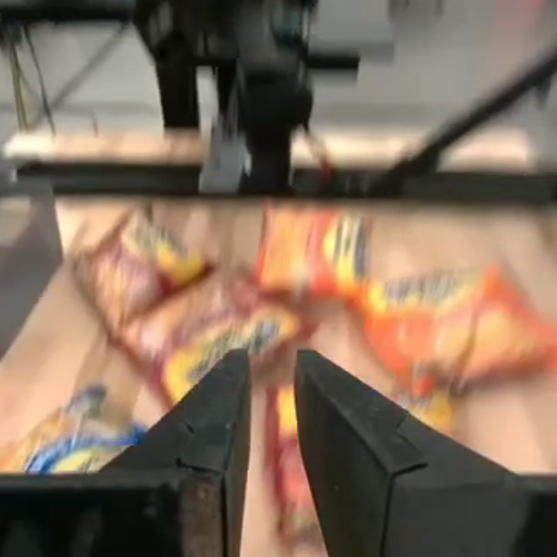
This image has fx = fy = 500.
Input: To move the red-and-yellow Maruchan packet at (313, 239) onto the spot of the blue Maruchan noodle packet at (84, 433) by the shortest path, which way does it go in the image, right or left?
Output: left
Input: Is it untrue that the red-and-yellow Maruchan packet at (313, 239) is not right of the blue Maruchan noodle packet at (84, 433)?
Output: yes
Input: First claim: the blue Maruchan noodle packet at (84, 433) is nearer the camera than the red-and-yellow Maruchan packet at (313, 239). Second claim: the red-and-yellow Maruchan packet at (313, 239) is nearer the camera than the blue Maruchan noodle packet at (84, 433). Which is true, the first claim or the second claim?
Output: the first claim
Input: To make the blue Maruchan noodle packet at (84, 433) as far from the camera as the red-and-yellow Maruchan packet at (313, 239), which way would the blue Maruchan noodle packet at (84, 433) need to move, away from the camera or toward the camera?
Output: away from the camera
